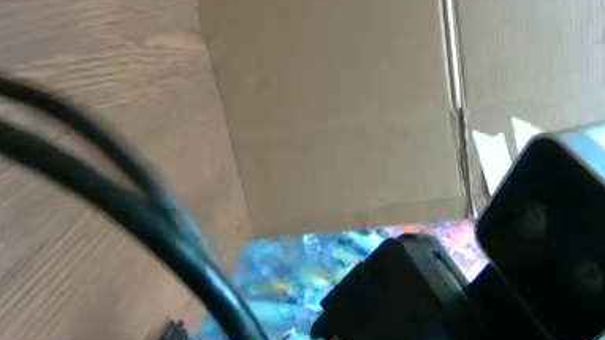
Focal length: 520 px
[request] how far away is the spot at <64, 294> from the spot at <301, 252>
In centimetres, please.
[reply] 63 cm or so.
[request] how far away is the spot at <577, 117> from the spot at <425, 228>
In centimetres, please.
[reply] 32 cm or so.
[request] how far away is the spot at <418, 73> from the spot at <241, 217>
In centimetres, please.
[reply] 43 cm or so.
[request] Tell me which of the spot at <425, 228> and the spot at <599, 34> sits nearer to the lens.
[reply] The spot at <599, 34>, I think.
